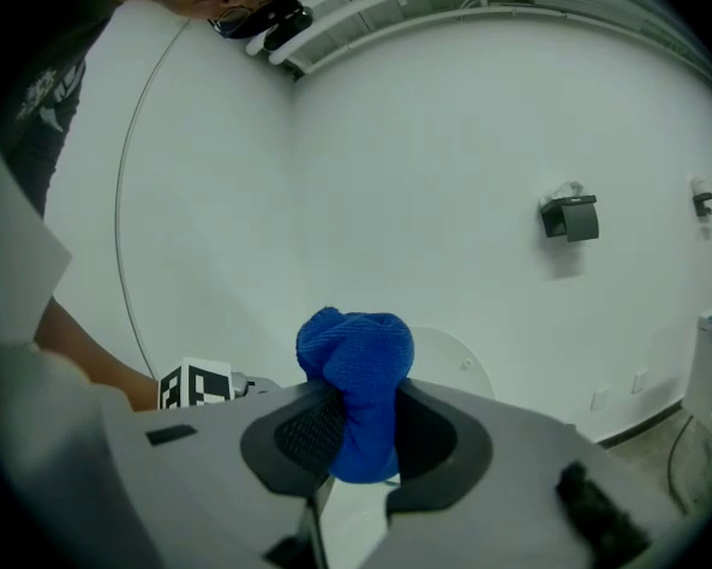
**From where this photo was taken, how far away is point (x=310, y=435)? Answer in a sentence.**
The distance from the camera to point (x=310, y=435) comes out to 6.3 centimetres.

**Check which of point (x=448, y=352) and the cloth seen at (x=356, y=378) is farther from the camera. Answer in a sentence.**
Comparing point (x=448, y=352) with the cloth seen at (x=356, y=378), the object at greater depth is point (x=448, y=352).

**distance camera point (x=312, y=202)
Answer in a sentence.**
Point (x=312, y=202) is at a depth of 86.1 centimetres.

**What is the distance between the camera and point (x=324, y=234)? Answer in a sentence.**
From the viewpoint of this photo, point (x=324, y=234) is 82.9 centimetres away.

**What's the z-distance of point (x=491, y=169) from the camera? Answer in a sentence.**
From where the picture was taken, point (x=491, y=169) is about 47.5 centimetres away.

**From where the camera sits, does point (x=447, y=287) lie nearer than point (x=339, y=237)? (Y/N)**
Y

